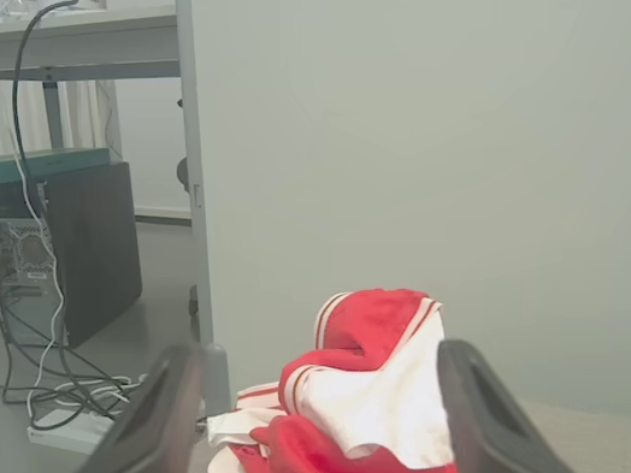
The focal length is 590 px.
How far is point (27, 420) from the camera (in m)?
1.185
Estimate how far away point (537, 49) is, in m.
0.657
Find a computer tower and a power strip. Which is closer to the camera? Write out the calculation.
Computer tower: pixel (92, 224), depth ≈ 159.8 cm
Power strip: pixel (75, 437), depth ≈ 107.7 cm
Depths: 107.7 < 159.8
Closer to the camera: power strip
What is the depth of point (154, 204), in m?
2.579
